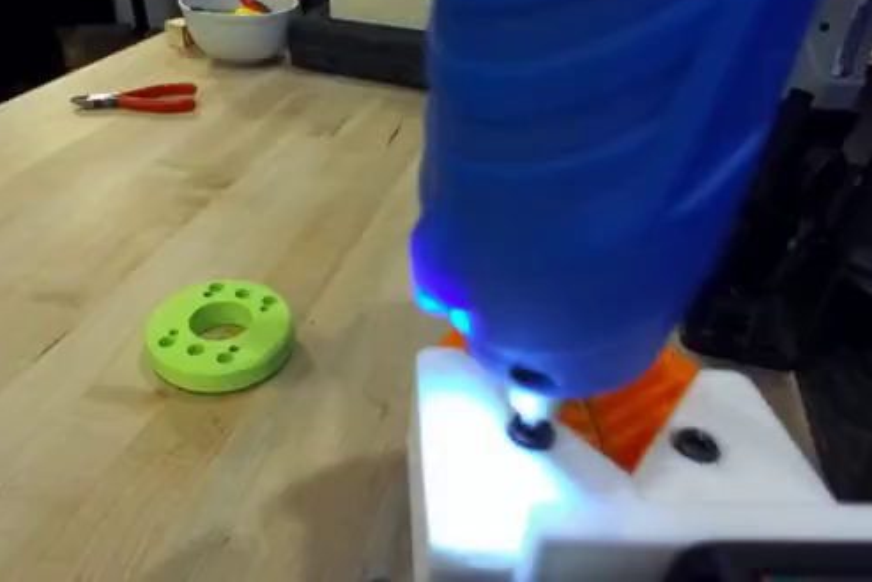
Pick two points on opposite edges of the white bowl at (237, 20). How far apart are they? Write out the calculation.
Real span ≈ 12.6 cm
Edge pixels: (186, 24), (289, 24)
Apparent span = 289 − 186 = 103 px
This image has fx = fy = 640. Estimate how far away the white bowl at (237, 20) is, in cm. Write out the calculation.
Distance from the camera = focal length × real span / apparent span = 640 × 12.6 / 103 = 78.3 cm
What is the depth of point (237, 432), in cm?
35.3
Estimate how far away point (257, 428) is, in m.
0.356
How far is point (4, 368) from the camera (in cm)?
38.3
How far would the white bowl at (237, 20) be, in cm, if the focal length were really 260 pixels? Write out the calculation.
Distance from the camera = focal length × real span / apparent span = 260 × 12.6 / 103 = 31.8 cm
